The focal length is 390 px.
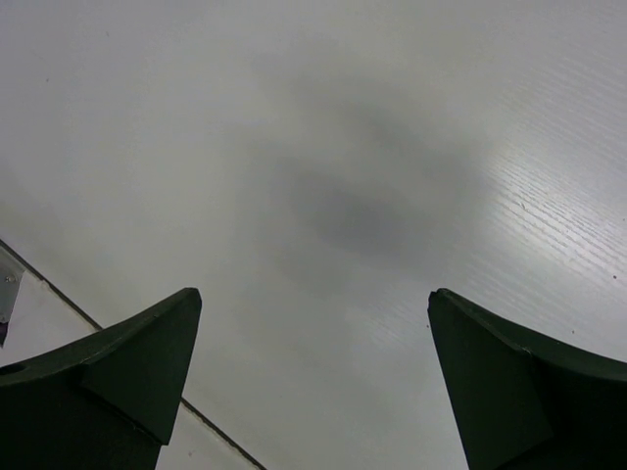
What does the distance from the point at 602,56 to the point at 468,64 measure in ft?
0.260

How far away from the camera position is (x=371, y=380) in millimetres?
332

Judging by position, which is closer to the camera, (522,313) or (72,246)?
(522,313)

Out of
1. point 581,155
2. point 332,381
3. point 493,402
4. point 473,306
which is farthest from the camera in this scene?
point 332,381

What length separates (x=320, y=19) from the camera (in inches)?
11.63

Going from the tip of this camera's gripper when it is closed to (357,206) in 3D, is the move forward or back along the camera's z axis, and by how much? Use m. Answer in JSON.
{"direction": "forward", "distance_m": 0.162}

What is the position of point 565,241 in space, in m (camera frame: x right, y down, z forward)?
(0.170, 0.001, 0.265)

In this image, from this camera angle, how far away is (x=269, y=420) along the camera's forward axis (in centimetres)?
37.5

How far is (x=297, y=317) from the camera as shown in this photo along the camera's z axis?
13.62 inches

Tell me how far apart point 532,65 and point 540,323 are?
0.181 metres

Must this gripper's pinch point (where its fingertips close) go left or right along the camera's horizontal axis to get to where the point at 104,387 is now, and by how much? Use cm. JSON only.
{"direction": "left", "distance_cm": 4.4}

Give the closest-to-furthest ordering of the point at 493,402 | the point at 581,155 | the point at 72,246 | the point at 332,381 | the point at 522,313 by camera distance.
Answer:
the point at 493,402, the point at 581,155, the point at 522,313, the point at 332,381, the point at 72,246

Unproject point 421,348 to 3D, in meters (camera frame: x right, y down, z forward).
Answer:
(0.082, 0.088, 0.312)

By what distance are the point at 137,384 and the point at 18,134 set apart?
0.467 metres

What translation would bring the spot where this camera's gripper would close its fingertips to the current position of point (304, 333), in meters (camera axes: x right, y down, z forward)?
(-0.012, 0.062, 0.197)

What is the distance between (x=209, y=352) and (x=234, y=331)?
1.63 inches

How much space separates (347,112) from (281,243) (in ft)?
0.402

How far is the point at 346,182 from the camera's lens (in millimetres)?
310

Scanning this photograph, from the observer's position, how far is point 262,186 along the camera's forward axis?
336mm

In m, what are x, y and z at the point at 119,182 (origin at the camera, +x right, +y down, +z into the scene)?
(-0.205, -0.058, 0.389)

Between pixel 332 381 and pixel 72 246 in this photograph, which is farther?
pixel 72 246

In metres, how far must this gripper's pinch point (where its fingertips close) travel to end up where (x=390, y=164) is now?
0.177

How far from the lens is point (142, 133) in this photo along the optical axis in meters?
0.369

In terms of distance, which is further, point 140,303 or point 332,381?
point 140,303

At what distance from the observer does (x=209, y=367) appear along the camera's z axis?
1.276 feet

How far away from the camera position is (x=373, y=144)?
29.8 cm

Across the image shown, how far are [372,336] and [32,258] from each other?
40.9 centimetres
